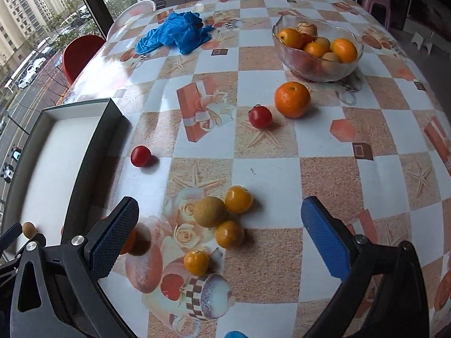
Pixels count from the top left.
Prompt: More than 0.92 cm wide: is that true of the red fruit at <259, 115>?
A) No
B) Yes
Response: B

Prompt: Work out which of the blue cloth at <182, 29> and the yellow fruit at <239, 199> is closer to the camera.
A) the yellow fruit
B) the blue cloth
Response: A

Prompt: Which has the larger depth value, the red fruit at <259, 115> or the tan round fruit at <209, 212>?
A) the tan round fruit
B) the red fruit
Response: B

